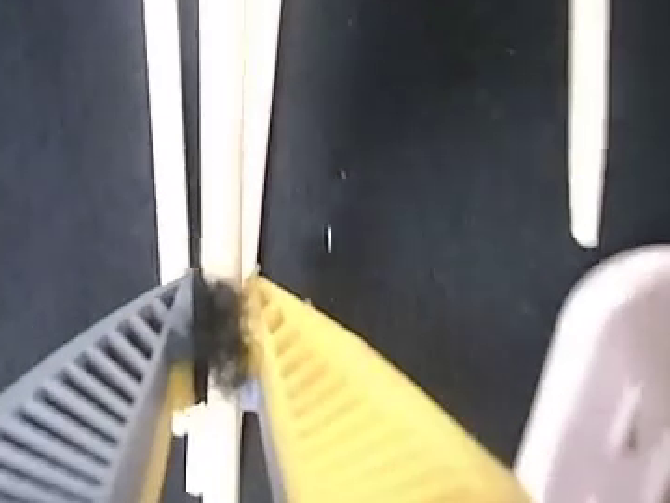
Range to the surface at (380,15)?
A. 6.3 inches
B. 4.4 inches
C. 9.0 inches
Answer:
A
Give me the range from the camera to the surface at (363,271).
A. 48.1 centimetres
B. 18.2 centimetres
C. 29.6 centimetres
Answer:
B
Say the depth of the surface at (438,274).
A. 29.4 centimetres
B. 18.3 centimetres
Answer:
B
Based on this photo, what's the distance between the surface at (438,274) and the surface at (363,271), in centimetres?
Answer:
1.6 centimetres
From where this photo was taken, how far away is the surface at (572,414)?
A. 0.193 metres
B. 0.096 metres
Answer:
A
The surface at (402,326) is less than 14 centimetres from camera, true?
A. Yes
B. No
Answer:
B
